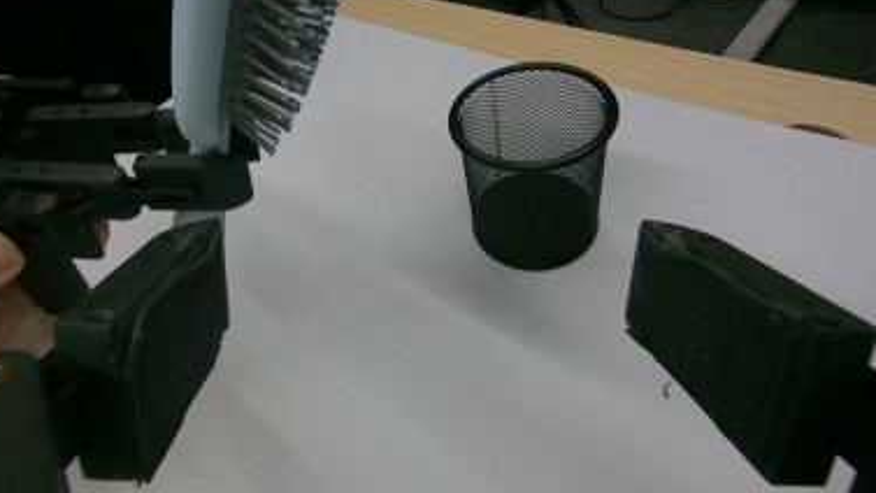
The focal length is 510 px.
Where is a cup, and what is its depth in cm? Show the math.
Position in the image: (535, 115)
Edge pixels: (533, 63), (533, 268)
Size in pixels = 268 - 63 = 205 px
Actual size: about 12.7 cm
Depth = focal length * actual size / size in pixels = 510 * 12.7 / 205 = 31.6 cm
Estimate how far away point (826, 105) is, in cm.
38.3
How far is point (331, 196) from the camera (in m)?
0.41
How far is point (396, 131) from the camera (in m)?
0.45
